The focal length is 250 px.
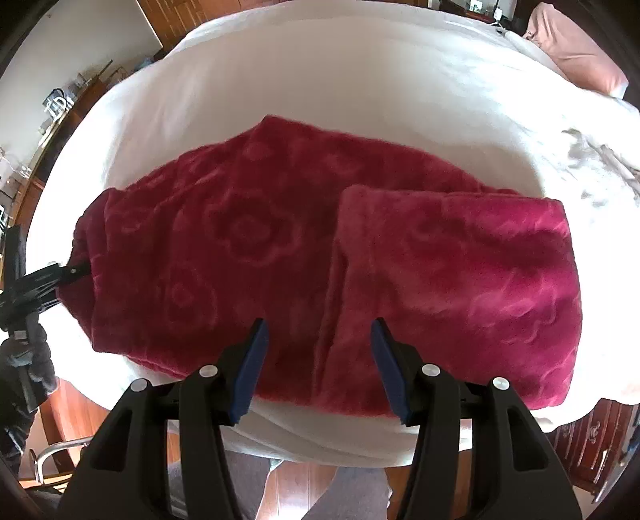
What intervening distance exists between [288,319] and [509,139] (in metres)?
0.34

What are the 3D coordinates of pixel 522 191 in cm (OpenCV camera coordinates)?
(23.2, -8.1, 20.5)

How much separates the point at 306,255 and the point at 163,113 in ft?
1.24

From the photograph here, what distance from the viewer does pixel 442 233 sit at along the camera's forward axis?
16.2 cm

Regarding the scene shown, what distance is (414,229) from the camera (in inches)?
6.45

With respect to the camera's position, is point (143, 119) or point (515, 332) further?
point (143, 119)

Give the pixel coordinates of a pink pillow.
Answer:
[575,52]

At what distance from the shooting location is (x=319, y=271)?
7.84 inches

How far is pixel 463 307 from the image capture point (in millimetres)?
160

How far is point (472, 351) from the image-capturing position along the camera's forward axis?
0.16 metres

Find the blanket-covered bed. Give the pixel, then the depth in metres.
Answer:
(320,80), 0.263 metres

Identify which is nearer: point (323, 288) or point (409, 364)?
point (409, 364)

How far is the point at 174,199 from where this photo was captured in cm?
22.5

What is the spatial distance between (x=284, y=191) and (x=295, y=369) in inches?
5.82

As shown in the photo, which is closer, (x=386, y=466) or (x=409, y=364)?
(x=409, y=364)

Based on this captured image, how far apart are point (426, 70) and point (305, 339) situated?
1.273 feet

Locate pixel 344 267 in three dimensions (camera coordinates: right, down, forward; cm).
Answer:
(1.7, 0.4, 17.9)

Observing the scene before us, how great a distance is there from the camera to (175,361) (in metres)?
0.20

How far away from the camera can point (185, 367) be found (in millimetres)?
196
